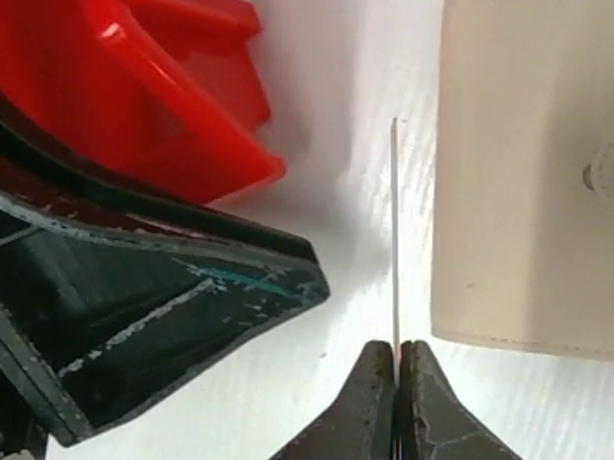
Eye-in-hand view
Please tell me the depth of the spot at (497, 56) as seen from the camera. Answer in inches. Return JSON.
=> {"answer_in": 8.4}
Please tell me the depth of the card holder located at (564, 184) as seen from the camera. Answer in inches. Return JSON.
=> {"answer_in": 8.1}
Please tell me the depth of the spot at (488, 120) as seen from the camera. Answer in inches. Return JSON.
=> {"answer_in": 8.5}
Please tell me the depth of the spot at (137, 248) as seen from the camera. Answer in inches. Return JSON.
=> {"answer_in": 8.1}
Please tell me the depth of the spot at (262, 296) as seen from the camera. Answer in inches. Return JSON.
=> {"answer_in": 8.9}
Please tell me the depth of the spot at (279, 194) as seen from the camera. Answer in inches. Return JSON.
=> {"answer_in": 10.5}
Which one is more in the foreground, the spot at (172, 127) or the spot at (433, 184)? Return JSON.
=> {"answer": "spot at (433, 184)"}
